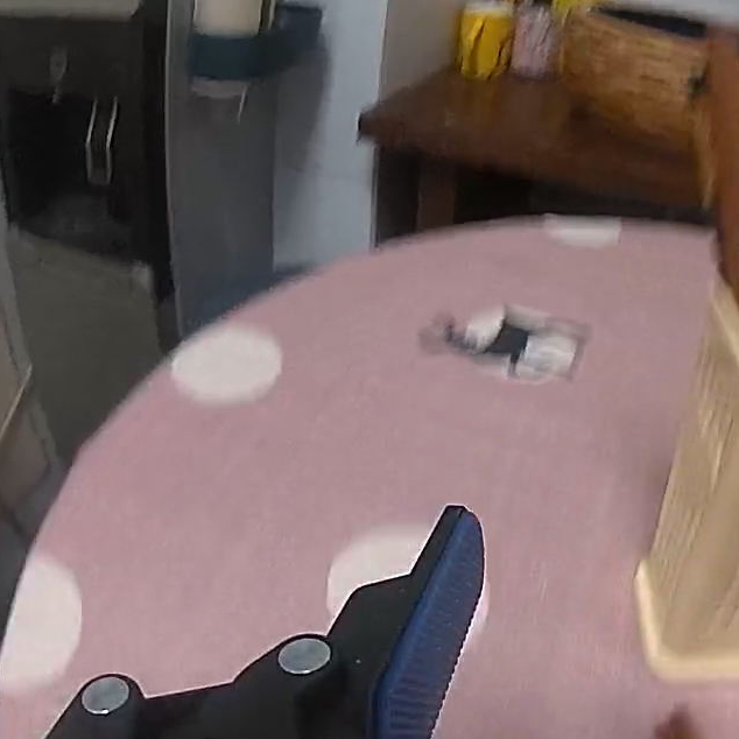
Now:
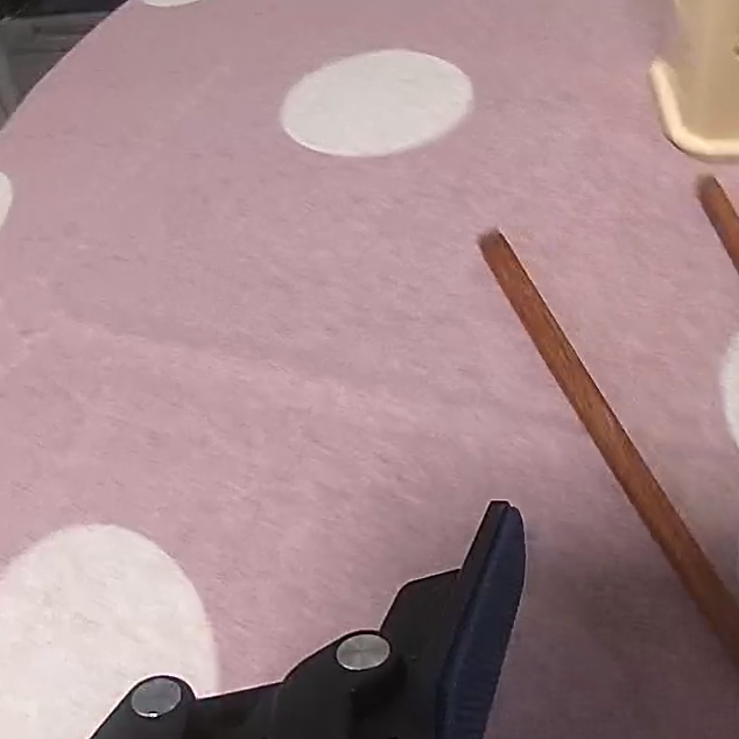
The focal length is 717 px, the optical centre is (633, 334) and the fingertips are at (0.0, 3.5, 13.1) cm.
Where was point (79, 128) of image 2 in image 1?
[129, 551]
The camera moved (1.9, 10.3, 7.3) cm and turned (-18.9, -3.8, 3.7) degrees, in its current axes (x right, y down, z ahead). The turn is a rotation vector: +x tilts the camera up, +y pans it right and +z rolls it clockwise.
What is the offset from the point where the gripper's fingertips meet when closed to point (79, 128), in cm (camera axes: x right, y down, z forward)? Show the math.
Same point in image 1: (129, 551)
Lens distortion: too large to triangulate
Depth by eye ≈ 21.5 cm
Right of the camera ≈ -22.2 cm
Down from the camera ≈ -8.3 cm
Offset = (right, down, depth) − fingertips = (-22.2, -8.3, 21.5) − (0.0, 3.5, 13.1) = (-22.2, -11.8, 8.4) cm
Between the fingers? no
